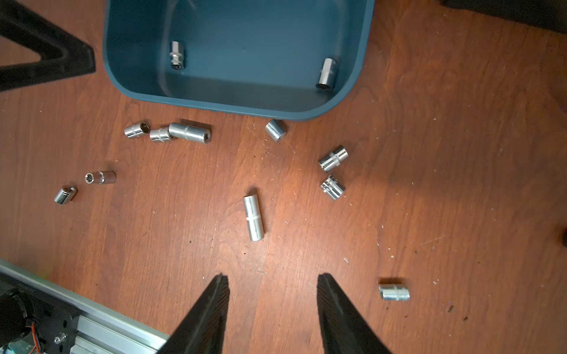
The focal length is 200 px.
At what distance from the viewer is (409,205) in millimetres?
206

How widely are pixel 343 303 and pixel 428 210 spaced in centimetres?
18.5

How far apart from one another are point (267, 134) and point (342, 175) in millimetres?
94

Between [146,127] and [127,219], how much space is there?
119 millimetres

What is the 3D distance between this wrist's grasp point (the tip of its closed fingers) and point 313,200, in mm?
136

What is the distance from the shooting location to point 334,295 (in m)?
0.078

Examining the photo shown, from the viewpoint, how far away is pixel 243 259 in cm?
23.9

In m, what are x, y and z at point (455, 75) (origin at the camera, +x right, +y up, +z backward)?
(0.177, 0.091, -0.196)

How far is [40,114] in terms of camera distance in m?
0.290

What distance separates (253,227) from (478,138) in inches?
9.54

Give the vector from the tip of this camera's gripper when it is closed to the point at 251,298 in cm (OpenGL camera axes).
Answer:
(-3.1, -8.7, -14.3)

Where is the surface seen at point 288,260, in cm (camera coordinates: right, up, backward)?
(1.3, -9.2, -23.0)

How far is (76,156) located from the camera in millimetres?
281

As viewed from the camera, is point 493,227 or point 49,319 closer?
point 493,227

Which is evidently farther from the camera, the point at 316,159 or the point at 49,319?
the point at 49,319

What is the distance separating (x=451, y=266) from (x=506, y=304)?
57 millimetres

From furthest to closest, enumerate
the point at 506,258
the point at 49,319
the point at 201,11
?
the point at 49,319 > the point at 201,11 > the point at 506,258

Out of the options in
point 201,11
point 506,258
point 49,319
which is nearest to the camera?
point 506,258

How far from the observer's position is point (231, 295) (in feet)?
0.797

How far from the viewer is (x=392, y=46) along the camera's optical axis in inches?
8.03

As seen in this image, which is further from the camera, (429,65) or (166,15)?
(166,15)

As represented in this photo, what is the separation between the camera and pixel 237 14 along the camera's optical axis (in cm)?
23.0

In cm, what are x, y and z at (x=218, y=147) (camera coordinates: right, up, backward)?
(-7.1, 3.2, -24.3)

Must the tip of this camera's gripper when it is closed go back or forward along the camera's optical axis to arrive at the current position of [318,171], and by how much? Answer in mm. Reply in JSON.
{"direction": "forward", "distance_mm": 126}

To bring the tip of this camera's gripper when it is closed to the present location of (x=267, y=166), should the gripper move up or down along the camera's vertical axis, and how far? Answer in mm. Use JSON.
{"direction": "up", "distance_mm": 60}

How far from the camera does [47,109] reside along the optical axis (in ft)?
0.946

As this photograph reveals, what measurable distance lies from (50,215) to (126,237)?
0.133 metres
